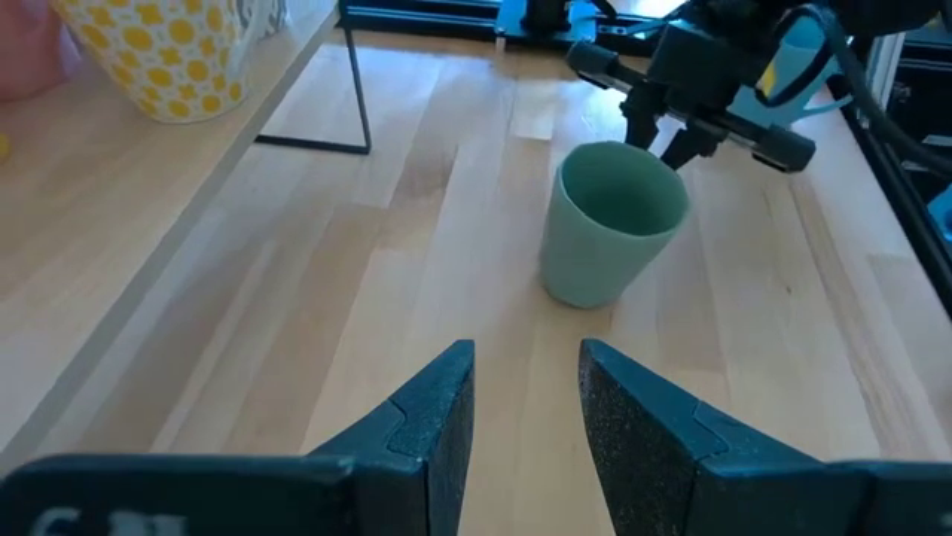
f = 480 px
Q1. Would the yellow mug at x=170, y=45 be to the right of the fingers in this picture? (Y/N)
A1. N

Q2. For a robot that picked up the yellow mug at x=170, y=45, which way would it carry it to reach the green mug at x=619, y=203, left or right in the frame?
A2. right

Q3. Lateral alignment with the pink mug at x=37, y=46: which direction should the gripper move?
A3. left

